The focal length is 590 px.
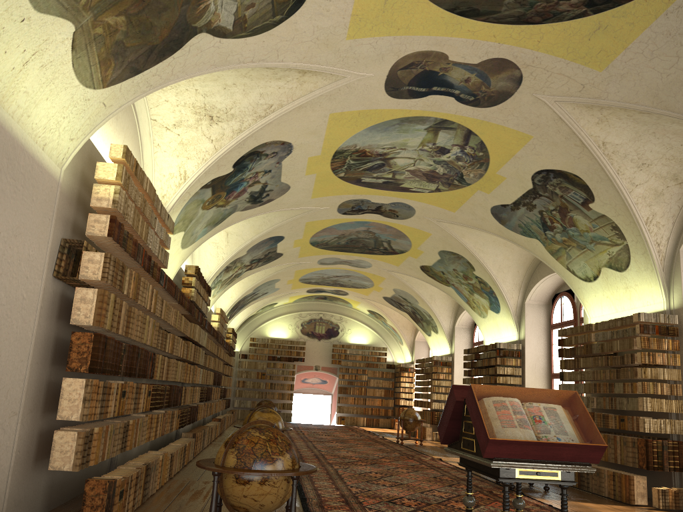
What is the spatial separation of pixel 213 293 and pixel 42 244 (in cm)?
1479

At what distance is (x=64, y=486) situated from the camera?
27.6 ft

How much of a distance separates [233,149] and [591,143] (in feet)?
23.0

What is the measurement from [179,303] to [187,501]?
5101 mm

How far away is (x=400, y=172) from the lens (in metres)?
15.3

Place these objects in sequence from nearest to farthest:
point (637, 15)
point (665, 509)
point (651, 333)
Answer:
point (637, 15), point (665, 509), point (651, 333)

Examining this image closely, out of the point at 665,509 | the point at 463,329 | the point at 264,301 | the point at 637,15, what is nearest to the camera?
the point at 637,15

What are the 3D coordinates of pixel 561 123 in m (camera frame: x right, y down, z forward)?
(4.24, -2.78, 11.40)

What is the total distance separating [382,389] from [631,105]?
28.0 m

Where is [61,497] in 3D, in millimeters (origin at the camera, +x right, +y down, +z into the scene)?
(-3946, 3226, 8321)

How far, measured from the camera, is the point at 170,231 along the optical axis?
1118cm

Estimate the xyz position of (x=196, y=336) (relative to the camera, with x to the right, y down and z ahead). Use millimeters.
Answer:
(-3991, 1886, 16271)

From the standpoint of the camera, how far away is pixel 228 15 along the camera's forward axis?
759cm

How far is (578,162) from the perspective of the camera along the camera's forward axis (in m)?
12.3

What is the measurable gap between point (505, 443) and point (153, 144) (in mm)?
8423

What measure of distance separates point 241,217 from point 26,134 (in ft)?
32.5

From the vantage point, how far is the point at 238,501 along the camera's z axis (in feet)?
19.4

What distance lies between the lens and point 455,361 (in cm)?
2764

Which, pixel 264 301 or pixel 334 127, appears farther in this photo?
pixel 264 301

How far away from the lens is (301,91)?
1065 cm

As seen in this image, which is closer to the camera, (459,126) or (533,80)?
(533,80)

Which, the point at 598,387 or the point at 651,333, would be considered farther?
the point at 598,387

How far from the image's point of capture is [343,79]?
412 inches
